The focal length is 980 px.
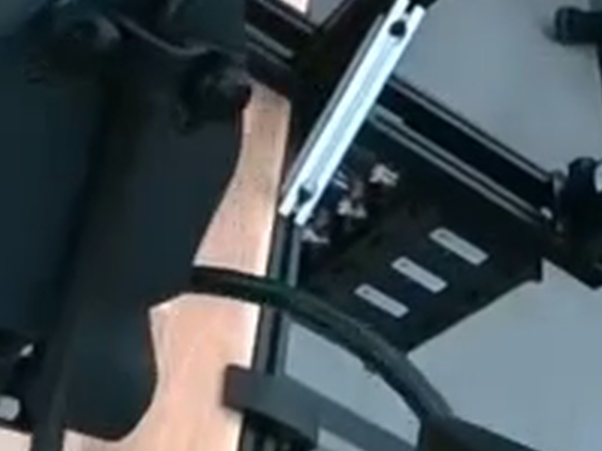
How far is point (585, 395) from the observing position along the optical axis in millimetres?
2344

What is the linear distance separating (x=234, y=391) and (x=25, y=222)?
377 mm

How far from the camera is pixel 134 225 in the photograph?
21.8 centimetres

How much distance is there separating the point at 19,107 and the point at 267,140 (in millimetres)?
553

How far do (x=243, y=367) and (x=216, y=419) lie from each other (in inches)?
1.56

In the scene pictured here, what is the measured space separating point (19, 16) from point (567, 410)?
2.21 m

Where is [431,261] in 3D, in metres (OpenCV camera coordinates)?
(0.096, 0.030, 0.810)

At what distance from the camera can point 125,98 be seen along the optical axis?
0.655 ft

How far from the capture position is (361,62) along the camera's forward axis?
0.68 metres

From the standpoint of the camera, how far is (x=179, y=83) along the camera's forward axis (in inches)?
7.88

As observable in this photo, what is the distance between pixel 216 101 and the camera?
0.20 m

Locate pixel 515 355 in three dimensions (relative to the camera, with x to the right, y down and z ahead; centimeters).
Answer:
(44.4, 28.5, 226.8)

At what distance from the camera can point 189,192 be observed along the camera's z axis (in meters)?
0.22

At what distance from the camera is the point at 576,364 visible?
2399 mm

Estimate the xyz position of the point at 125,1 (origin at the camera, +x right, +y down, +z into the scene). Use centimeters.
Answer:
(-3.4, -4.3, 19.1)

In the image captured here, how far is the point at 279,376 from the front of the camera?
59.9 centimetres

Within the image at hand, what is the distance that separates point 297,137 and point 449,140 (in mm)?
119
